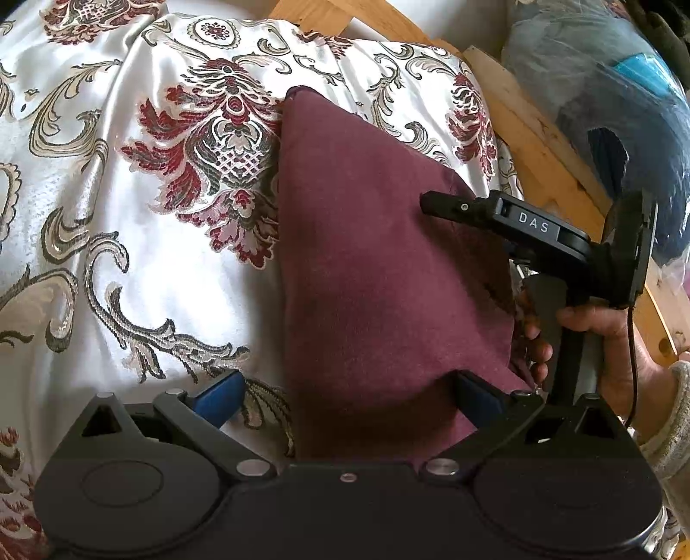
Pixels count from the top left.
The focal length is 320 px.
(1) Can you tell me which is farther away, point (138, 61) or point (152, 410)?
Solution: point (138, 61)
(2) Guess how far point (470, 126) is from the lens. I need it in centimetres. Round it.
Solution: 36 cm
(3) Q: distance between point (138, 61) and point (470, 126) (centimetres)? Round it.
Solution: 38 cm
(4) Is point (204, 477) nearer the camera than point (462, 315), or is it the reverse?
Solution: point (204, 477)
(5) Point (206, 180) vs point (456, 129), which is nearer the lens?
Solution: point (206, 180)
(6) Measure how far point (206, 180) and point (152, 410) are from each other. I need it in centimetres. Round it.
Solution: 15 cm
